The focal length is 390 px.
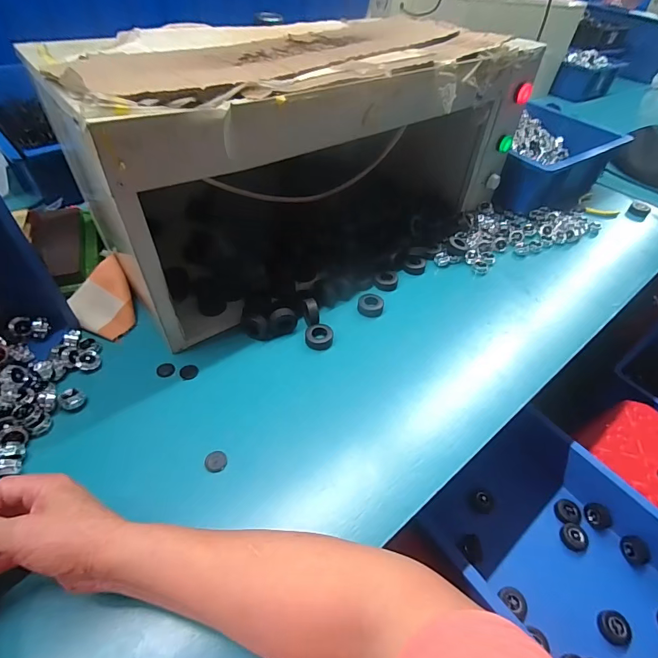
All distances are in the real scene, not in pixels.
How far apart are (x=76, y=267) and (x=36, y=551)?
400mm

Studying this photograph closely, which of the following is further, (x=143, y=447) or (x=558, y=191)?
(x=558, y=191)

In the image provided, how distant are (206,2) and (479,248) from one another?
0.58 metres

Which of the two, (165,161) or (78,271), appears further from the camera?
(78,271)

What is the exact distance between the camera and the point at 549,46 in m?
1.55

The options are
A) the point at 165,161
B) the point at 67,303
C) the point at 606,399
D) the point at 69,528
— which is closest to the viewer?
the point at 69,528

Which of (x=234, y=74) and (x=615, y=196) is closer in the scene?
(x=234, y=74)

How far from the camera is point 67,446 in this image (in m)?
0.42

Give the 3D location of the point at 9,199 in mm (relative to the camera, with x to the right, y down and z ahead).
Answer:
(-639, -258, 774)

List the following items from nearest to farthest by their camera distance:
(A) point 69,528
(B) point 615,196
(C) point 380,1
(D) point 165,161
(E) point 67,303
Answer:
(A) point 69,528 → (D) point 165,161 → (E) point 67,303 → (B) point 615,196 → (C) point 380,1

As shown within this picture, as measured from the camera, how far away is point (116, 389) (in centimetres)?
46.6

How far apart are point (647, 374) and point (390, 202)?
3.644 ft

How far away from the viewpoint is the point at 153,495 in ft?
1.43

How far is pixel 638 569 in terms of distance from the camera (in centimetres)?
59.5

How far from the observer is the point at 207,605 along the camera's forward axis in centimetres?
27.1

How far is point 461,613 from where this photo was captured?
236 mm

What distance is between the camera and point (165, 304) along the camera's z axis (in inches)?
17.71

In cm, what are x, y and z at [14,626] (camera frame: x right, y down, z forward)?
(-24.8, 23.4, 30.6)

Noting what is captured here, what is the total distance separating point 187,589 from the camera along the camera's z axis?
0.27 metres

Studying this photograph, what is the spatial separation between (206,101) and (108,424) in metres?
0.36

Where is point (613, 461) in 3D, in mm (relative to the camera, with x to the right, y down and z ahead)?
(532, 248, 722)

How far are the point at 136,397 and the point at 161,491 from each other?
0.11 m

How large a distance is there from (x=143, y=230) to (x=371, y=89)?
0.30m
